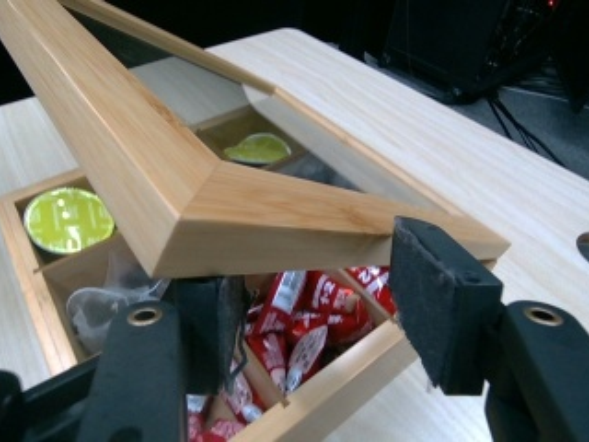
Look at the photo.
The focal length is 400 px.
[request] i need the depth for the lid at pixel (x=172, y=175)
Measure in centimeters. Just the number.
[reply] 7.5
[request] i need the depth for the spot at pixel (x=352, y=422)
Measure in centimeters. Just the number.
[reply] 24.1
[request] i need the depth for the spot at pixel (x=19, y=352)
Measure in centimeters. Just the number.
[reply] 26.2
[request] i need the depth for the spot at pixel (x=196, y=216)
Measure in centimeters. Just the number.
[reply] 6.8
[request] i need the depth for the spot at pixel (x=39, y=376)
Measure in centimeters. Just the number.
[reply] 25.2
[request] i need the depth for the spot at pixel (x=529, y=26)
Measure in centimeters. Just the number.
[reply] 177.4
